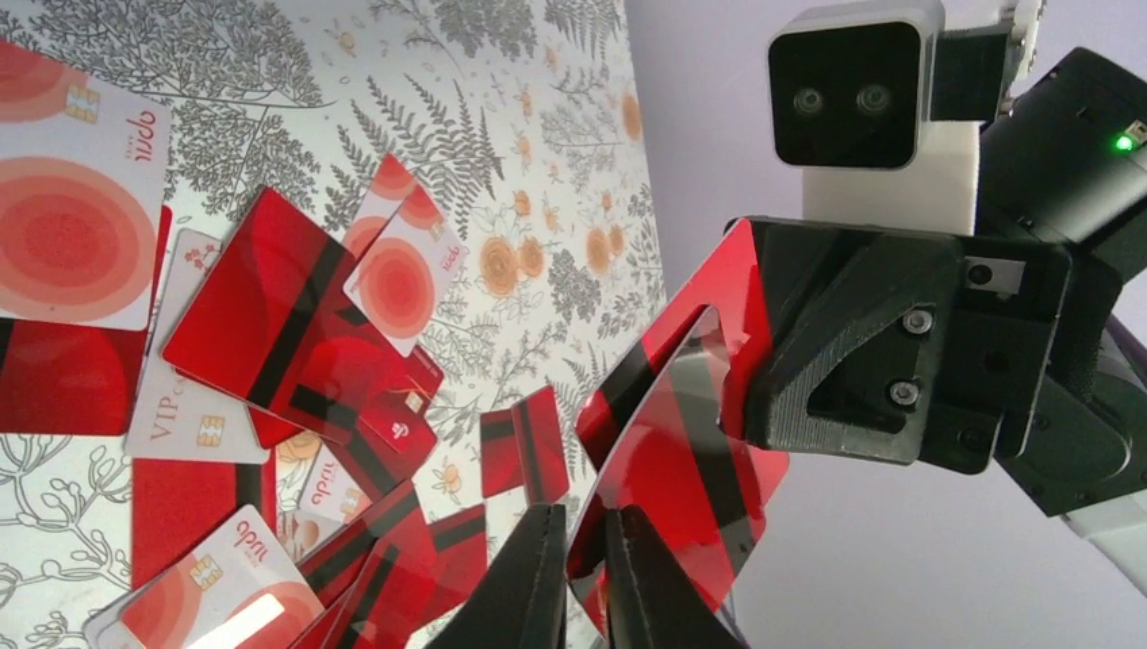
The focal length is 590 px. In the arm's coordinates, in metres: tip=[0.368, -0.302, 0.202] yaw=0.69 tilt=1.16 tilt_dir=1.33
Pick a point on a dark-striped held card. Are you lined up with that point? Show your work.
Dark-striped held card: at (678, 461)
Spot straight below the gripper: (587, 534)
Offset right in the picture ≈ 0.025 m
Offset up in the picture ≈ 0.009 m
Picture right, in the arm's axes = (cos(yaw), sin(yaw)) = (cos(0.69), sin(0.69)) = (0.771, 0.637)
Picture up, in the arm's axes = (-sin(yaw), cos(yaw)) = (-0.637, 0.771)
Move = offset right * picture right + offset up * picture up = 0.025 * (0.771, 0.637) + 0.009 * (-0.637, 0.771) = (0.014, 0.023) m
New position = tip + move = (0.368, -0.302) + (0.014, 0.023) = (0.382, -0.279) m
Distance to move = sqrt(0.014^2 + 0.023^2) = 0.027 m
Lined up (within 0.02 m)? 0.027 >= 0.02, so no
